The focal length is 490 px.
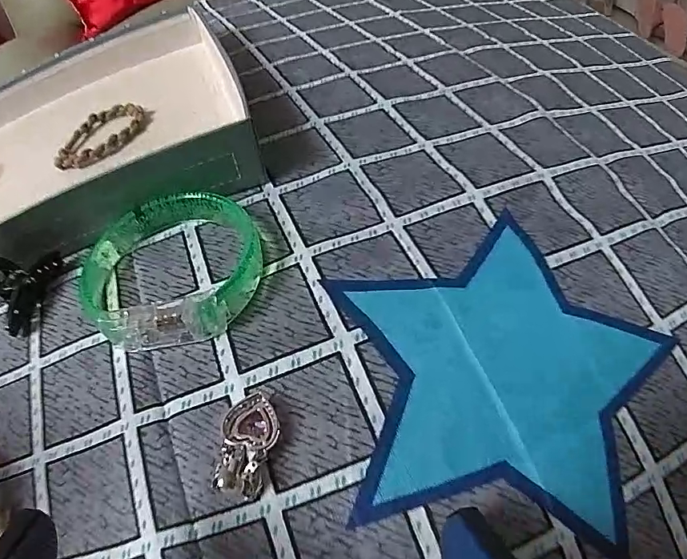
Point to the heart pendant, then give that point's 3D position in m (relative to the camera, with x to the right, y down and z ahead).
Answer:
(247, 443), at (-0.029, 0.050, 0.143)

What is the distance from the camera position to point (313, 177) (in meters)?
0.224

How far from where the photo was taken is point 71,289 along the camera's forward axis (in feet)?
0.639

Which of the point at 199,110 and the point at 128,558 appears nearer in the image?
the point at 128,558

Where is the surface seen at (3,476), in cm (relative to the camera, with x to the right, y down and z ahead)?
(-12.4, 6.9, 13.9)

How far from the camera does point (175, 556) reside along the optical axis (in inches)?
4.81

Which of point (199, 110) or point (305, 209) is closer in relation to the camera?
point (305, 209)

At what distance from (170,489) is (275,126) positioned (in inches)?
7.51

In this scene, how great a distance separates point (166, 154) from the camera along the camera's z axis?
19.2 cm

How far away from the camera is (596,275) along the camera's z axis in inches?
7.07

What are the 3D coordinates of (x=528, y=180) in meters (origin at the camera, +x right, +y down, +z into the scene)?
(0.086, -0.048, 0.215)

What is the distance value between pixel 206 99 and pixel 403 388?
8.59 inches

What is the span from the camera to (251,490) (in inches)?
5.32

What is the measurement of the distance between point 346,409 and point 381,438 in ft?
0.049

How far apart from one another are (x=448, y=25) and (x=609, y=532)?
34.3 cm

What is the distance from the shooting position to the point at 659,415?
0.465 feet

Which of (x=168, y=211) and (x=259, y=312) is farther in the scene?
(x=168, y=211)

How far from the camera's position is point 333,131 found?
0.810 feet
